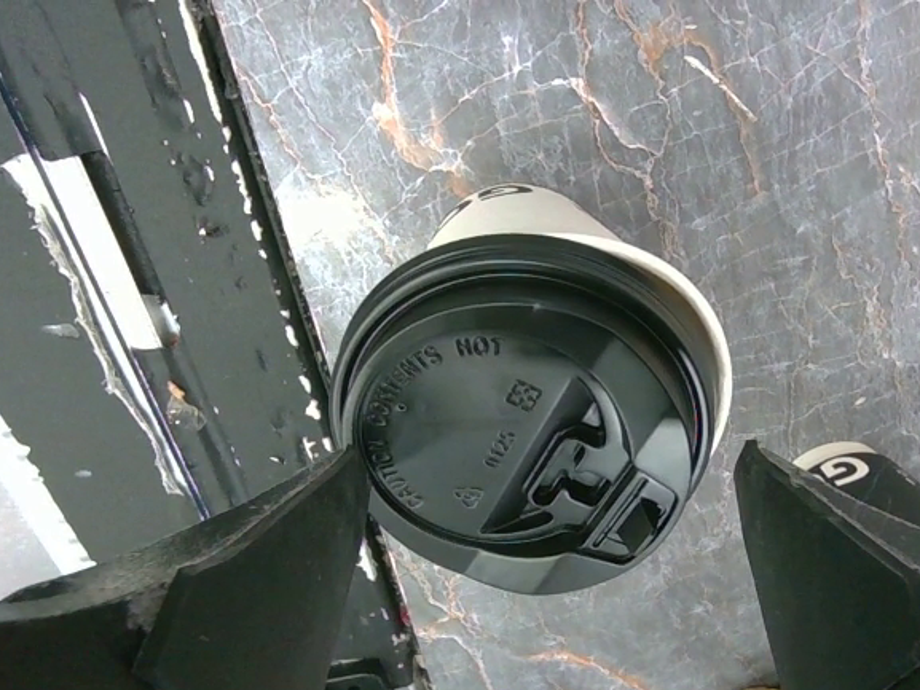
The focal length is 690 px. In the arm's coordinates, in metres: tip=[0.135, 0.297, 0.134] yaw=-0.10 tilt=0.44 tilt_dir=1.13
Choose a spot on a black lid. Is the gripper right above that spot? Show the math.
Black lid: pixel (523, 415)
Going straight down, the gripper lands at: (550, 460)
Gap right in the picture: about -0.005 m
Gap up in the picture: about 0.011 m
Picture right, in the arm's axes = (cos(yaw), sin(yaw)) = (cos(-0.10), sin(-0.10)) = (0.995, -0.100)
Picture up, in the arm's axes = (-sin(yaw), cos(yaw)) = (0.100, 0.995)
Move = gap right * picture right + gap up * picture up = -0.005 * (0.995, -0.100) + 0.011 * (0.100, 0.995) = (-0.004, 0.011) m
New position = tip + move = (0.135, 0.297) + (-0.004, 0.011) = (0.131, 0.308) m
Length of the move = sqrt((-0.004)^2 + 0.011^2) = 0.012 m
Lined up (within 0.02 m)? 0.012 < 0.02, so yes
